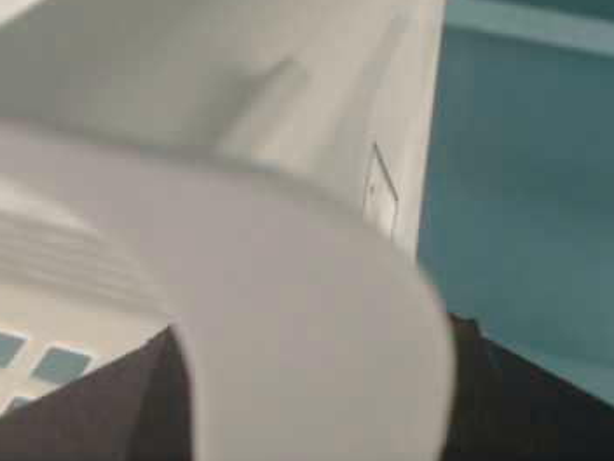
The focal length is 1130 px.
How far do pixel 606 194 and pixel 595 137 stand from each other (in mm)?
27

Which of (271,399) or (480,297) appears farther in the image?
(480,297)

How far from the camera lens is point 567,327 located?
1.681 ft

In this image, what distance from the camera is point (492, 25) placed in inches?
17.83

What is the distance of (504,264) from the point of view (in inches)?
19.90

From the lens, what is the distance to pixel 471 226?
0.502 meters

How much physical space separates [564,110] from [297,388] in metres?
0.392

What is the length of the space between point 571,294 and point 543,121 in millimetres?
84

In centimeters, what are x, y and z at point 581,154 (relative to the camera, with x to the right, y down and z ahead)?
(11.2, -3.1, 46.8)

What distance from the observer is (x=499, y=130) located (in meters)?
0.475

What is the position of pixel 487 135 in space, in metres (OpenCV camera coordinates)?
(0.075, -0.039, 0.478)

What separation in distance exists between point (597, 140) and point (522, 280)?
0.076 metres

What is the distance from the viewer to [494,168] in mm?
485

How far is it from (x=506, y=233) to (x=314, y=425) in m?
0.419

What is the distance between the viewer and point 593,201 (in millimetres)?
477

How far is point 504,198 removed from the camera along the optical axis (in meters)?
0.490

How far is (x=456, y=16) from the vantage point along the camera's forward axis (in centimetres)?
45.7

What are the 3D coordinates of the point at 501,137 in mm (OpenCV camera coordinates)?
(81, -38, 476)
